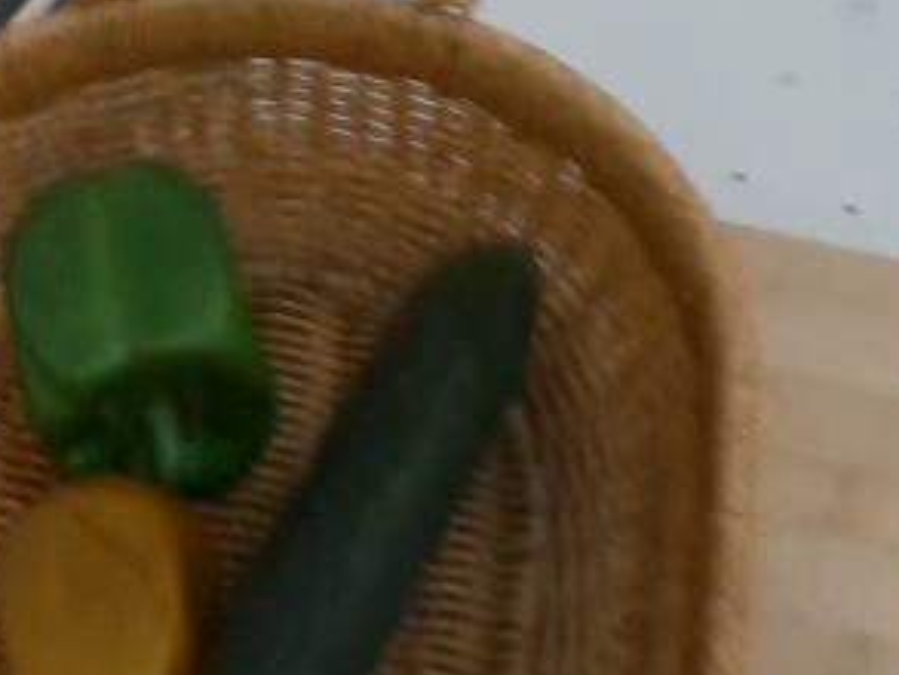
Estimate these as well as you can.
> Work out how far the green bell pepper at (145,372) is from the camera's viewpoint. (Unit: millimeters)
464 mm
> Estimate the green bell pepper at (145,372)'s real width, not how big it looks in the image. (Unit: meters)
0.060 m
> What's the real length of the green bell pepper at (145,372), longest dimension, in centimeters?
8.5 cm
